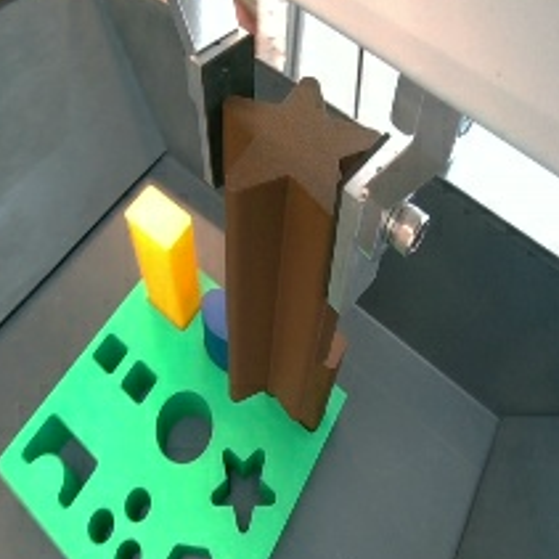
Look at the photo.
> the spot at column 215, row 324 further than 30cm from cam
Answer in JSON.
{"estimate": true}
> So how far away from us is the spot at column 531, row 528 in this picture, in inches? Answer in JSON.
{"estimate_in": 14.1}
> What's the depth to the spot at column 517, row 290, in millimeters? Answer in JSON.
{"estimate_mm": 385}
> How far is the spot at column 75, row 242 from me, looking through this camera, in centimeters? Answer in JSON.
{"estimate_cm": 50.4}
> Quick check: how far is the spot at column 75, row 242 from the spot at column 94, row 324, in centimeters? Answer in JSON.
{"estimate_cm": 9.3}
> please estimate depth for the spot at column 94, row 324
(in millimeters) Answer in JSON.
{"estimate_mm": 464}
